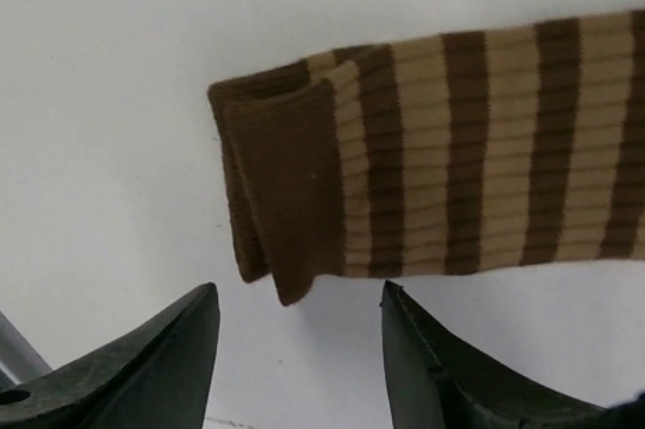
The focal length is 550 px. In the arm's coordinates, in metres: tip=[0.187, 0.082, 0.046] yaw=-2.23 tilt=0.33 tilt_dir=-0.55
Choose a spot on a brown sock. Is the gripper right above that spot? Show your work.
Brown sock: at (585, 138)
Where the gripper would land: (302, 255)
Error right in the image ≈ 0.081 m
Error up in the image ≈ 0.034 m
Image right, in the arm's axes = (cos(yaw), sin(yaw)) = (cos(-2.23), sin(-2.23)) = (-0.612, -0.790)
Image up, in the arm's axes = (-sin(yaw), cos(yaw)) = (0.790, -0.612)
Move = error right × image right + error up × image up = 0.081 × (-0.612, -0.790) + 0.034 × (0.790, -0.612) = (-0.023, -0.085) m
New position = tip + move = (0.187, 0.082) + (-0.023, -0.085) = (0.164, -0.003) m
Distance to move = √((-0.023)² + (-0.085)²) = 0.088 m
Lined up (within 0.02 m)? 0.088 ≥ 0.02, so no
